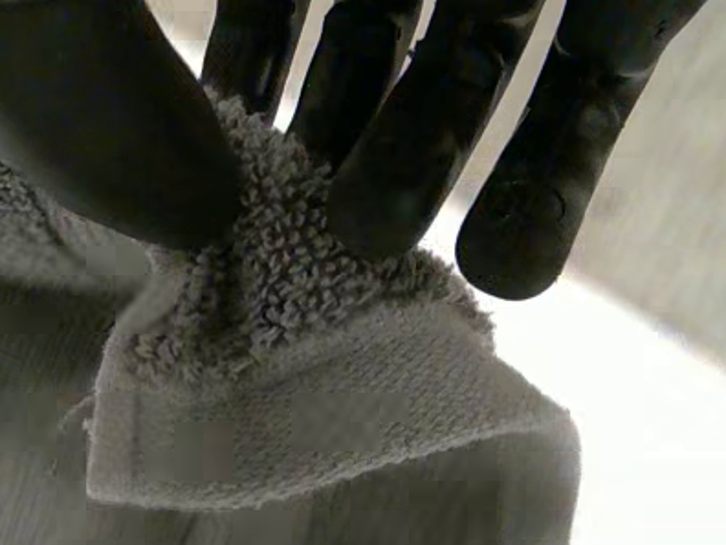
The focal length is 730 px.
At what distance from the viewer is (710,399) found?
56.1 centimetres

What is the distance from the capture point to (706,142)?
0.623m

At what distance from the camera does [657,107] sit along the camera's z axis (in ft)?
2.081

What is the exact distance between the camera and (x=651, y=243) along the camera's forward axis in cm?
65.4

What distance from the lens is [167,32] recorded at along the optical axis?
850mm

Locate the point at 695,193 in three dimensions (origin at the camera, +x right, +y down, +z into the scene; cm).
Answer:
(27.5, -6.5, 63.3)

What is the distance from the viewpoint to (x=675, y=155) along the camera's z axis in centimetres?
63.4

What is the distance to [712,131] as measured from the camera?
0.620 meters

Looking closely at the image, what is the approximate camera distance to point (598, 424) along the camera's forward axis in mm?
460

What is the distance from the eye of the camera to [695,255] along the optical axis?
641 millimetres

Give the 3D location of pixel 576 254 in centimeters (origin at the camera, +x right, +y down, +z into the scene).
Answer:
(19.2, -1.6, 68.2)
